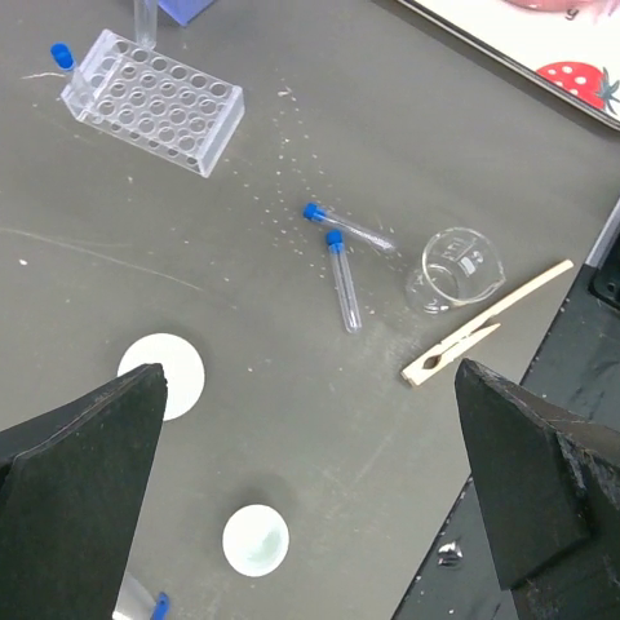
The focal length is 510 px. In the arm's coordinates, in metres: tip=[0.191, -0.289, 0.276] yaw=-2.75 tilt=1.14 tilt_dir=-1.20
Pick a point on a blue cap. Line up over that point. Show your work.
Blue cap: pixel (61, 54)
Where the gripper would land: (296, 423)
Error right in the image ≈ -0.175 m
Error up in the image ≈ 0.256 m
Image right, in the arm's axes = (cos(yaw), sin(yaw)) = (cos(-2.75), sin(-2.75)) = (-0.924, -0.382)
Image up, in the arm's axes = (-sin(yaw), cos(yaw)) = (0.382, -0.924)
Move = error right × image right + error up × image up = -0.175 × (-0.924, -0.382) + 0.256 × (0.382, -0.924) = (0.259, -0.170) m
Target = tip + move = (0.191, -0.289) + (0.259, -0.170) = (0.450, -0.459) m
Length of the move = √(0.259² + (-0.170)²) = 0.310 m
Lined up to begin with (within 0.02 m)? 0.310 ≥ 0.02, so no
